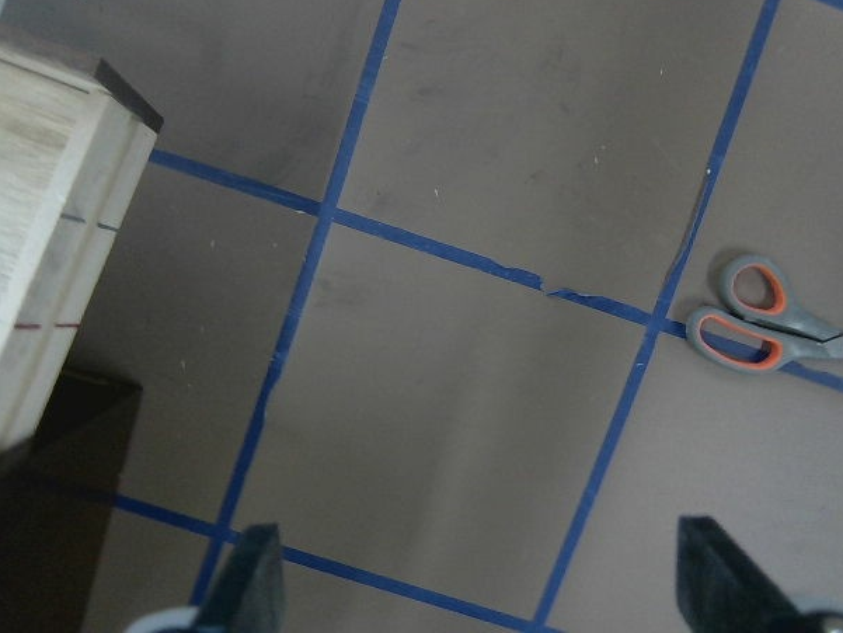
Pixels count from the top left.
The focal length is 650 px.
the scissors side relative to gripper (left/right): right
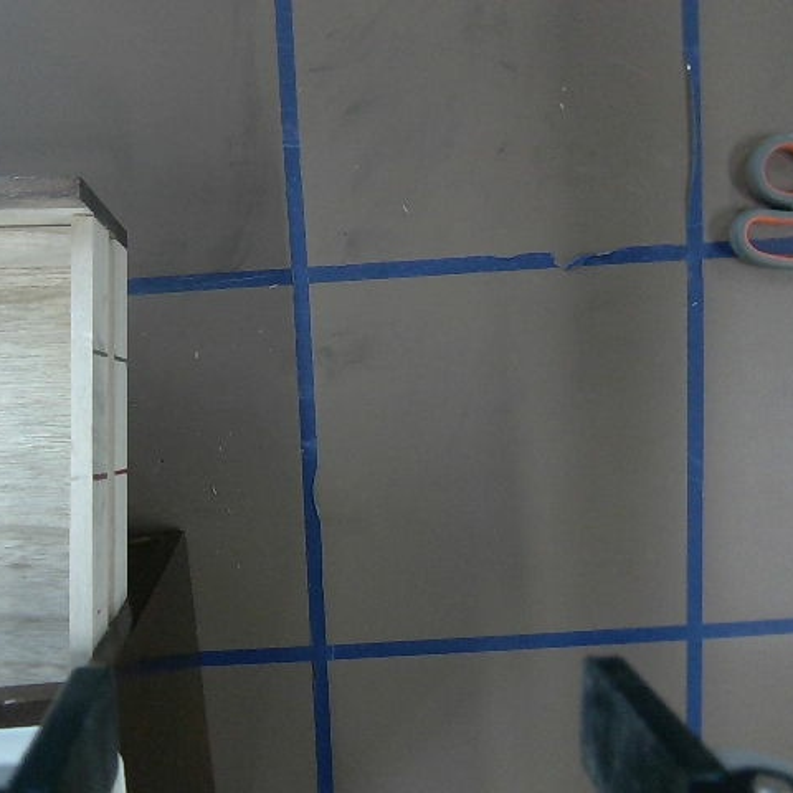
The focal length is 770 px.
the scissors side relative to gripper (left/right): right
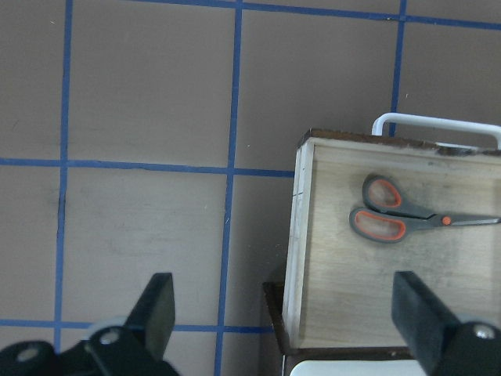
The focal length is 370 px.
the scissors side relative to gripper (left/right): right
